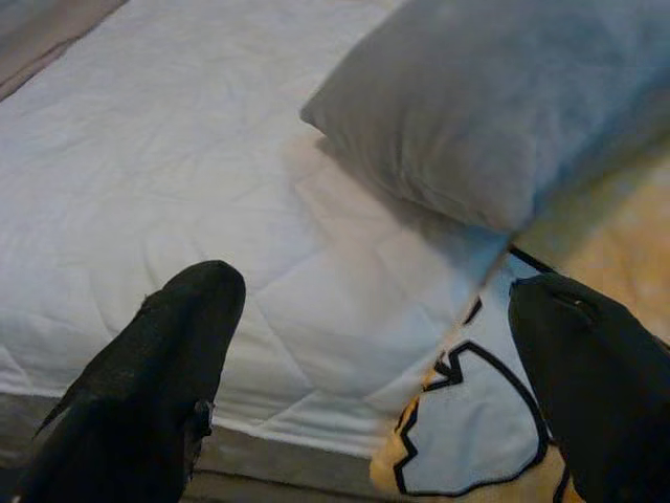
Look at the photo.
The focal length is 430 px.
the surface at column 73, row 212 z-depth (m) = 0.480
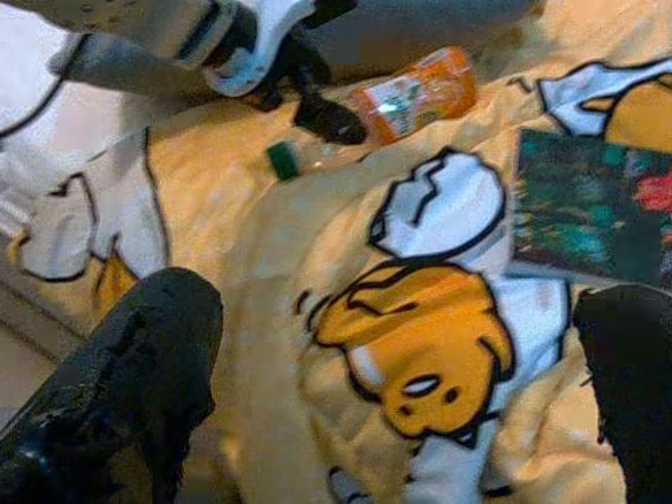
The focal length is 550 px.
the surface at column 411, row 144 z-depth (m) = 0.430
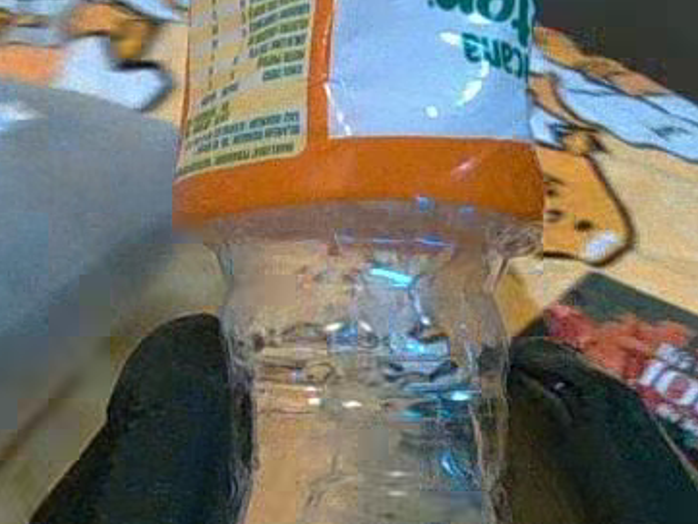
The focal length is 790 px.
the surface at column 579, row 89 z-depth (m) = 0.664
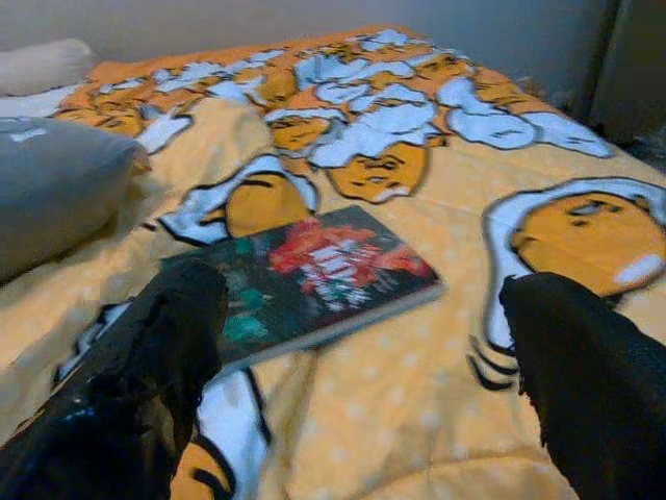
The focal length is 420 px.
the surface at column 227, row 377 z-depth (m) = 0.276
